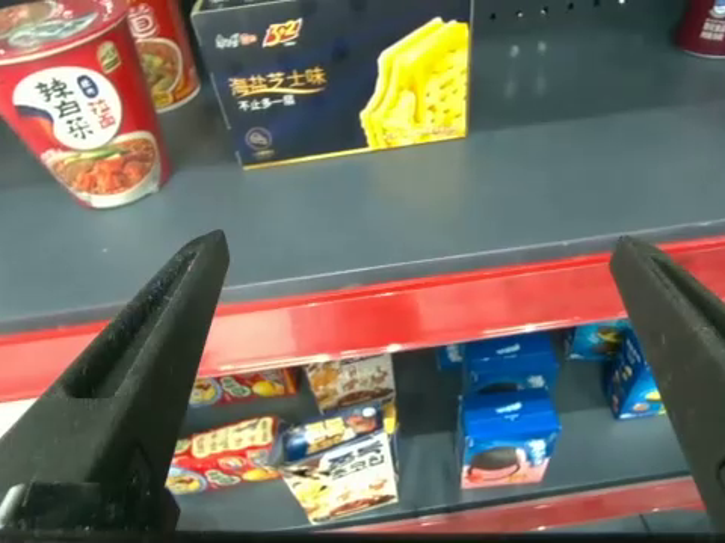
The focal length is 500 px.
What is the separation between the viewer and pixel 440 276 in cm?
26.4

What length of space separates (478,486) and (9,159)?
553mm

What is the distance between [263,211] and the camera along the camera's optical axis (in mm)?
310

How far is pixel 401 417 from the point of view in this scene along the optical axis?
63.6 centimetres

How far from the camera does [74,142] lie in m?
0.285

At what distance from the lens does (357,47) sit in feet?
0.957

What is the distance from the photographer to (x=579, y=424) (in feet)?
2.016

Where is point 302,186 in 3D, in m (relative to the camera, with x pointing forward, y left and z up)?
(0.325, 0.038, 0.055)

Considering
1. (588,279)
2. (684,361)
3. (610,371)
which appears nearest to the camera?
(684,361)

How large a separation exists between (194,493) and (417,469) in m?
0.265

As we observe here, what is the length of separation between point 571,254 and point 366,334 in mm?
122

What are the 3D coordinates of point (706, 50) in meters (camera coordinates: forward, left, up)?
(0.393, -0.279, 0.179)

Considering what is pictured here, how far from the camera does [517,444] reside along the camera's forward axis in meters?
0.500

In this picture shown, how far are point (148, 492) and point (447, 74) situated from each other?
11.55 inches

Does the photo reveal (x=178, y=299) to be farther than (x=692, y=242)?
No

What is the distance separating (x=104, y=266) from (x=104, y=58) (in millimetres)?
113

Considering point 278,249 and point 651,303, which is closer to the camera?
point 651,303

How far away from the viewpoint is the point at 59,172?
0.303 metres

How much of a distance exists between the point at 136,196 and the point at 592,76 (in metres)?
0.354

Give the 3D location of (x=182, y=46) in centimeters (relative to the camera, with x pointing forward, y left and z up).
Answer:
(39.4, 14.0, 17.6)

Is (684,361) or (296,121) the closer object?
(684,361)

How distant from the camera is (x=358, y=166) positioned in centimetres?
33.5

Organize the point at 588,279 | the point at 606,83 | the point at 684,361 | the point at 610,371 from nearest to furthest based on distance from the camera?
the point at 684,361 → the point at 588,279 → the point at 606,83 → the point at 610,371
